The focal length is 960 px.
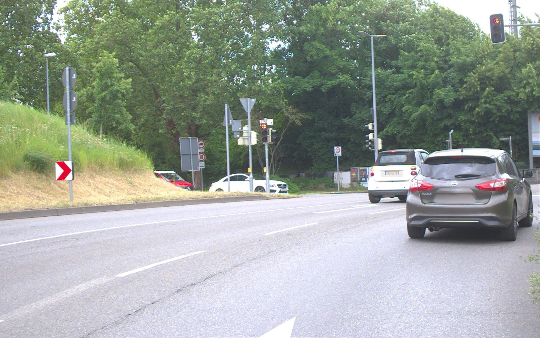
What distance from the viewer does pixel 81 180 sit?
25.1m

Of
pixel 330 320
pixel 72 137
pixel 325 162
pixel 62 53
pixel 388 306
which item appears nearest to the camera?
pixel 330 320

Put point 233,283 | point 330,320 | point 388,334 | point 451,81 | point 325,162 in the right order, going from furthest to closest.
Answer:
point 325,162 → point 451,81 → point 233,283 → point 330,320 → point 388,334

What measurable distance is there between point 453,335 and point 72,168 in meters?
18.4

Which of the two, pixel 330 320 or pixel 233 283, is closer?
pixel 330 320

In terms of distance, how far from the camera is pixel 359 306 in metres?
9.66

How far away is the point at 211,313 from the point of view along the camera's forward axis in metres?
9.18

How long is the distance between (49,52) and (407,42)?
75.6ft

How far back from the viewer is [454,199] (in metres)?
15.1

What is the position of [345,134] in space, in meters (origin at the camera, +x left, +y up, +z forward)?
(-5.49, 2.22, 68.74)

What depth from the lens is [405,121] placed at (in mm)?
62139

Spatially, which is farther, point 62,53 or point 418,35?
point 418,35

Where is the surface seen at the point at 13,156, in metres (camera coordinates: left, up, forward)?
(7.30, 0.26, 27.63)

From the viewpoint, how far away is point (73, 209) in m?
23.3

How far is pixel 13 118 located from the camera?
30.9 meters

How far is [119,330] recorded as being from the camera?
830cm

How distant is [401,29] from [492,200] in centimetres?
4970

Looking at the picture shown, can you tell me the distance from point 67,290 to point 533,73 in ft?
165

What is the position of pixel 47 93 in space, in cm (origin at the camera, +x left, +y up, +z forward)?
(1246, 405, 5440)

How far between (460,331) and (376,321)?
785 mm

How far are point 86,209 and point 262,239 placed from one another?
841 centimetres

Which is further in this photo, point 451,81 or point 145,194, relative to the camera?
point 451,81

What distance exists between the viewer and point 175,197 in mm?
29670
